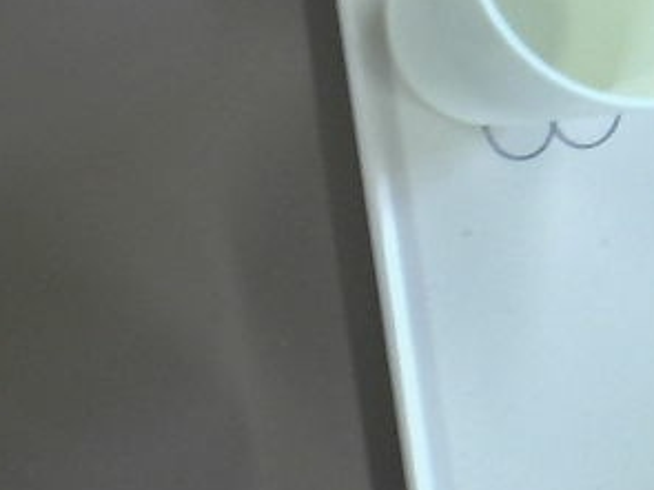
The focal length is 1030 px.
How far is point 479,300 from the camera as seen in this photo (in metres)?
0.288

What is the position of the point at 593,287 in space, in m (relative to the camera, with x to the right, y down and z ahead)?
(0.074, 0.012, 0.296)

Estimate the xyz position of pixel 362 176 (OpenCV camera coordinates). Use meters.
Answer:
(0.009, -0.018, 0.279)

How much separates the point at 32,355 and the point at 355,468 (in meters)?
0.091

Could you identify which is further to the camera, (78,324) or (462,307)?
(462,307)

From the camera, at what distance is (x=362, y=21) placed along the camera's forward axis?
0.919 feet

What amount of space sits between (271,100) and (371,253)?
0.049m

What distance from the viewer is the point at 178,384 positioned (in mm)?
268

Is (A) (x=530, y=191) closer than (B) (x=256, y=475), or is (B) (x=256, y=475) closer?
(B) (x=256, y=475)

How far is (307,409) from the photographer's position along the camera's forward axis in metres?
0.276

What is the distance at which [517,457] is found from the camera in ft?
0.944

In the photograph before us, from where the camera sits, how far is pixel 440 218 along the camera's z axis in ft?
0.939

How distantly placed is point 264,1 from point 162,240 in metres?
0.071

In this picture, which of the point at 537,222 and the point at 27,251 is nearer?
the point at 27,251

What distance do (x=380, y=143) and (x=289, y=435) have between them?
82 millimetres

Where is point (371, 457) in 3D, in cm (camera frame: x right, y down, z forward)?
(1.2, 5.7, 27.9)

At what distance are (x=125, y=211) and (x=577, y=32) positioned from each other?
132 millimetres

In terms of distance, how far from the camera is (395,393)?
0.911ft

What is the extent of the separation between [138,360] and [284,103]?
3.12 inches

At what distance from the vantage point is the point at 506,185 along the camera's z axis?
29.1cm

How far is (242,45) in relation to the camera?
0.277m
